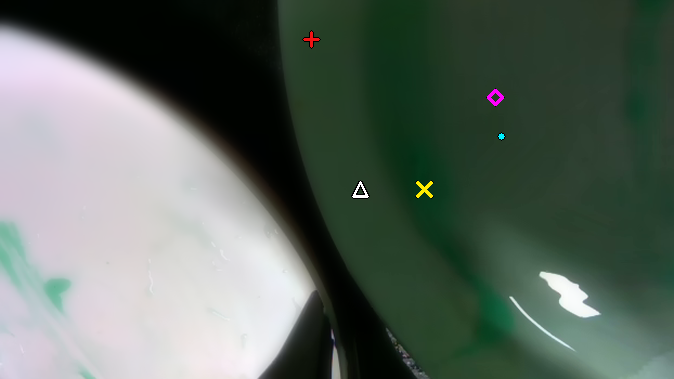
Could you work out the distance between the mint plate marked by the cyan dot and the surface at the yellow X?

I get 1.9 cm.

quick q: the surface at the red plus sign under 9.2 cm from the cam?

Yes

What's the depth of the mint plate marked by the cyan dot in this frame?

7.1 cm, roughly.

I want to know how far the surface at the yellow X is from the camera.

The surface at the yellow X sits about 7.8 cm away.

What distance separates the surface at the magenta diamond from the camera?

Close to 6.9 cm.

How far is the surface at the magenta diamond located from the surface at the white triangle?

It comes to 3.3 cm.

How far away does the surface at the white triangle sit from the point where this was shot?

The depth is 7.9 cm.

